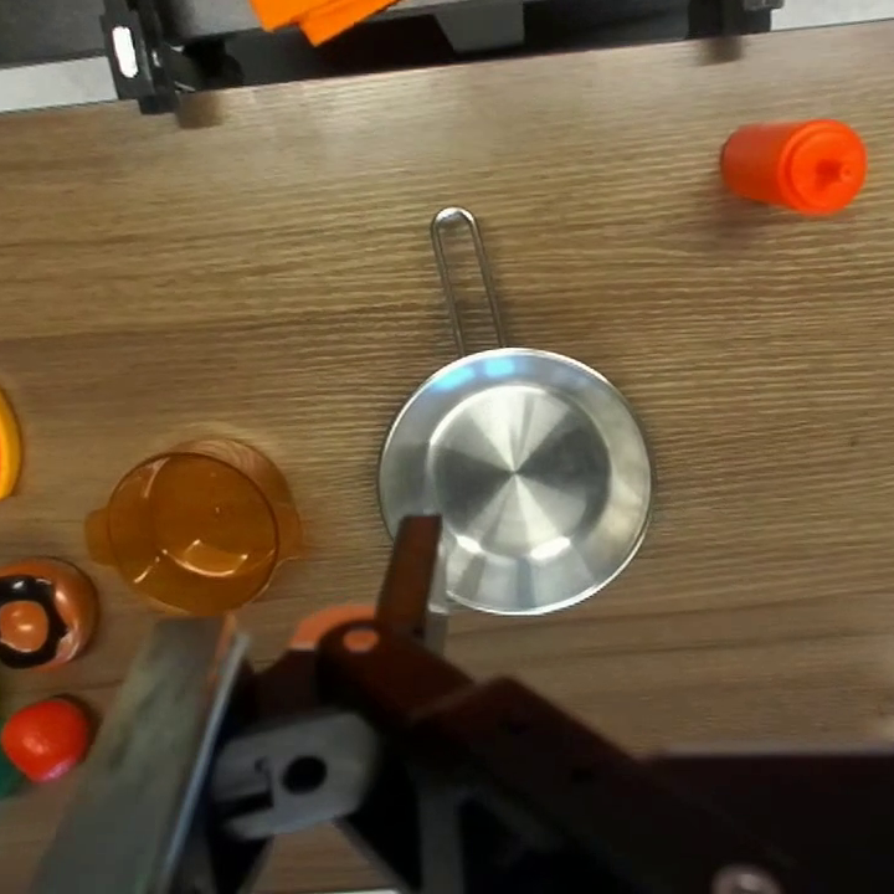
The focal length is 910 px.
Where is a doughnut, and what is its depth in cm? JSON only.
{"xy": [67, 607], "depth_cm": 46.9}
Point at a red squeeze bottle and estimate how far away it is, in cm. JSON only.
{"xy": [806, 168], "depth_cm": 34.2}
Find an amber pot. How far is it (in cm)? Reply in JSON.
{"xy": [196, 523], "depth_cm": 47.1}
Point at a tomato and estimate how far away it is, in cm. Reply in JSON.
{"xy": [47, 736], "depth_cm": 47.8}
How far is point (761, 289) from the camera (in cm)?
44.4
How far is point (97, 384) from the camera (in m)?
0.459
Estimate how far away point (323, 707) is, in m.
0.111
